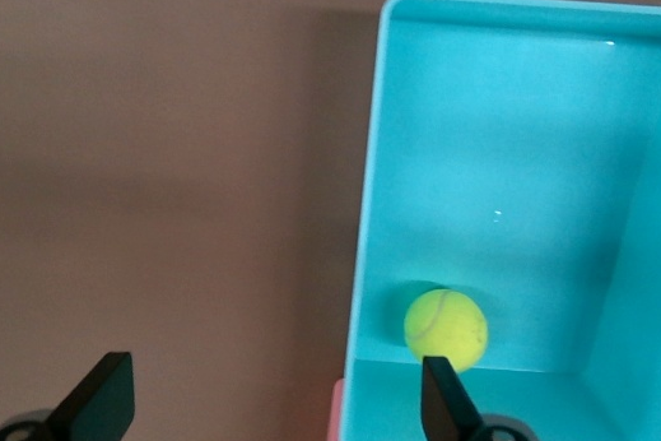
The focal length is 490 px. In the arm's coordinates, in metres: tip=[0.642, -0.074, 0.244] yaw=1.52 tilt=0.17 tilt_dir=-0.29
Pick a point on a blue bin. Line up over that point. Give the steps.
Blue bin: pixel (367, 200)
Spot straight below the gripper: (310, 176)
Error right in the picture ≈ 0.039 m
Error up in the picture ≈ 0.011 m (as if seen from straight overhead; perspective puts the point's pixel below the landing spot)
Picture right, in the arm's axes = (cos(yaw), sin(yaw)) = (cos(1.52), sin(1.52)) = (0.051, 0.999)
Picture up, in the arm's axes = (-sin(yaw), cos(yaw)) = (-0.999, 0.051)
Move = error right × picture right + error up × picture up = 0.039 × (0.051, 0.999) + 0.011 × (-0.999, 0.051) = (-0.009, 0.040) m
Target = tip + move = (0.642, -0.074) + (-0.009, 0.040) = (0.633, -0.034) m
Length of the move = √((-0.009)² + 0.040²) = 0.041 m
Lined up to begin with (within 0.02 m)? 0.041 ≥ 0.02, so no
